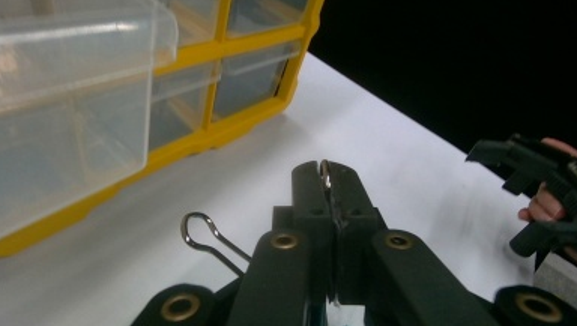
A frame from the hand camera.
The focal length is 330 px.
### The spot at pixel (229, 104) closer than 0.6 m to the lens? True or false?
True.

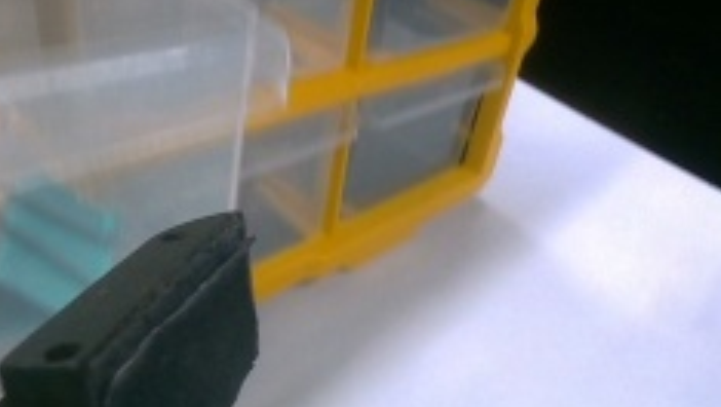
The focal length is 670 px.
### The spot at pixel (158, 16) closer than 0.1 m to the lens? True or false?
False.

